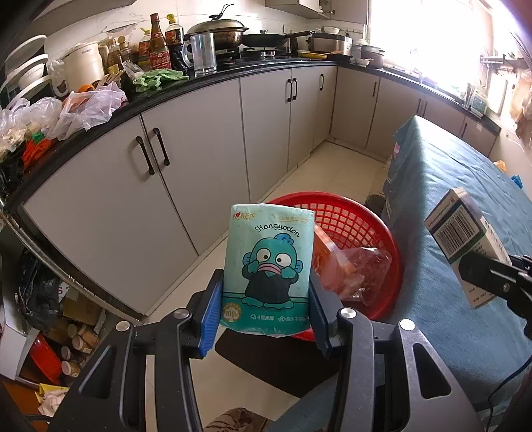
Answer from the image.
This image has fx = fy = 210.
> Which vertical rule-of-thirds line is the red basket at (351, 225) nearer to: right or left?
Right
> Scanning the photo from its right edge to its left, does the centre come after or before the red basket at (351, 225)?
After
